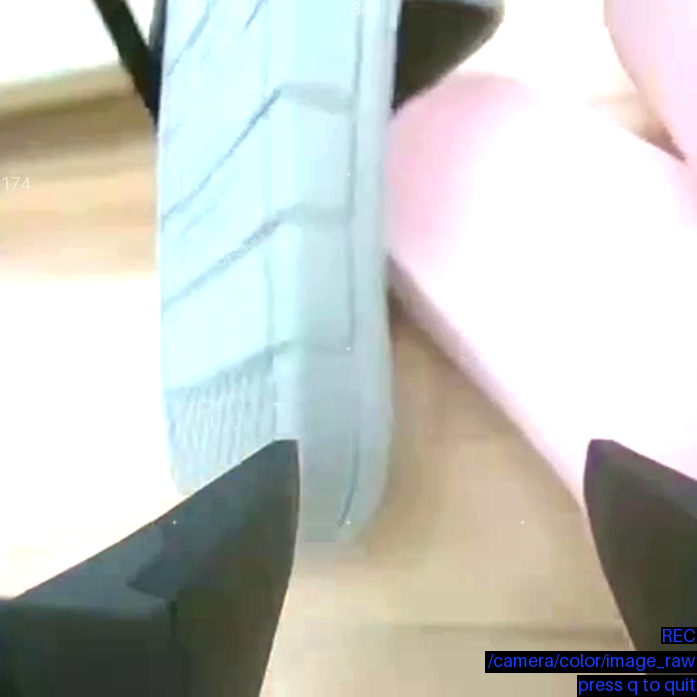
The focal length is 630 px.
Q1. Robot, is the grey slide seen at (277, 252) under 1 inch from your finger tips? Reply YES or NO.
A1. NO

